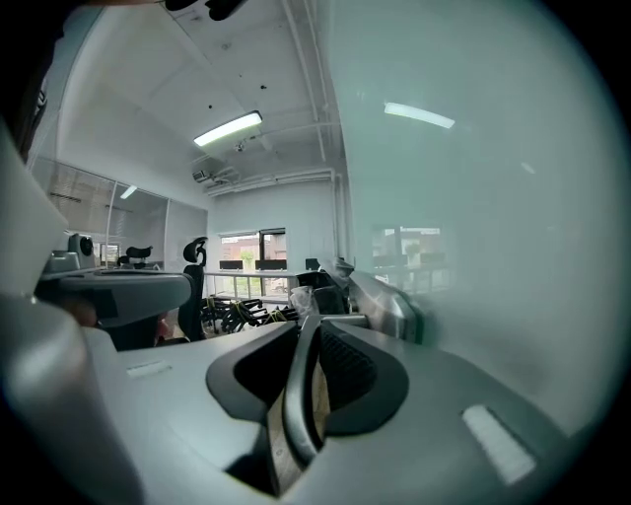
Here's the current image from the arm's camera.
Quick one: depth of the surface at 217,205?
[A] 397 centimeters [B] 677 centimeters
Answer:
A
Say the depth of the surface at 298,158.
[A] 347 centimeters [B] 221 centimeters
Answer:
A
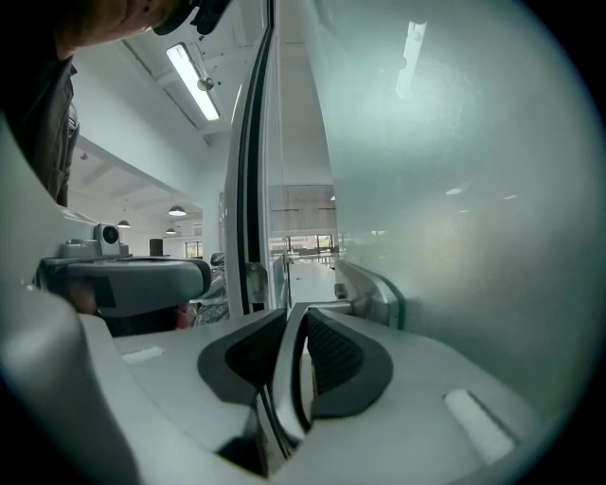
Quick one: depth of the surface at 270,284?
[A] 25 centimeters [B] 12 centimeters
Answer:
A
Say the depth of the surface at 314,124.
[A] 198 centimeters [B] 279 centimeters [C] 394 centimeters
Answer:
B
